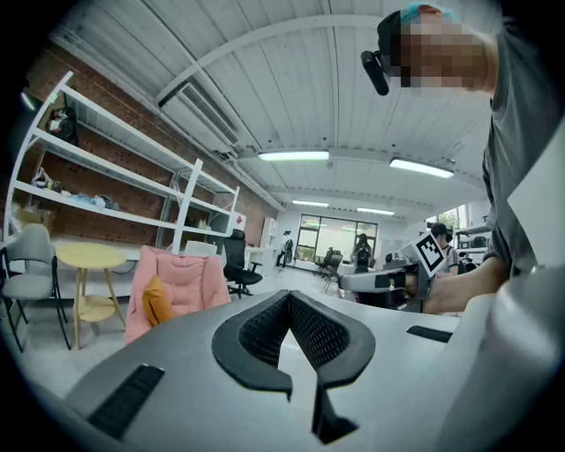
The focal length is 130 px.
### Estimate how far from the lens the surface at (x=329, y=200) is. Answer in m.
4.695 m

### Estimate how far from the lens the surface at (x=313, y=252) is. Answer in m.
5.233 m

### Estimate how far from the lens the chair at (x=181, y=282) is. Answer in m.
0.803 m

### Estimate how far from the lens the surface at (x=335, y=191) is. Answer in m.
3.983 m

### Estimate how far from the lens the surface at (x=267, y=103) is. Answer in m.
1.487 m

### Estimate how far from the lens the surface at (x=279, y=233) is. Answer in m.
5.601 m

